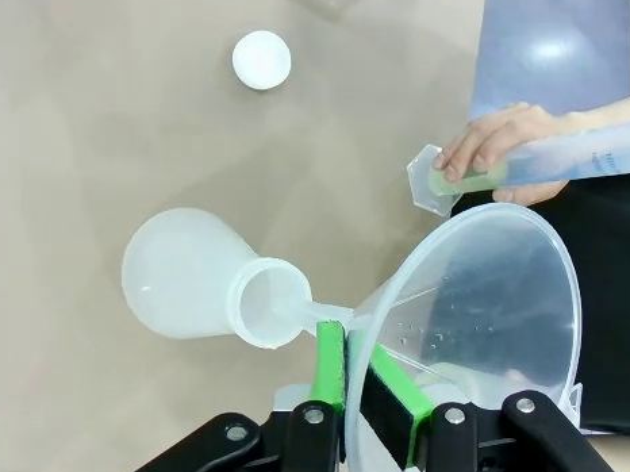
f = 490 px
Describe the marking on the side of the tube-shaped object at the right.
It has blue printed markings on its side.
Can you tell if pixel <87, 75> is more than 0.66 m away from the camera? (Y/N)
N
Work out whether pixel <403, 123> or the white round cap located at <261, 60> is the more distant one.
Pixel <403, 123>
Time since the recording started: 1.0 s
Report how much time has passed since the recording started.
1.0 s has passed since the recording started.
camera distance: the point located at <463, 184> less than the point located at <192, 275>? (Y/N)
N
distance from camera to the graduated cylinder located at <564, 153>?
0.318 m
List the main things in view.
There is a white bottle, a round white cap, a clear funnel, a graduated cylinder, a person's hands and a black gripper with green pads.
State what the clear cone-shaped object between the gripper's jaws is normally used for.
Pouring liquid into narrow openings
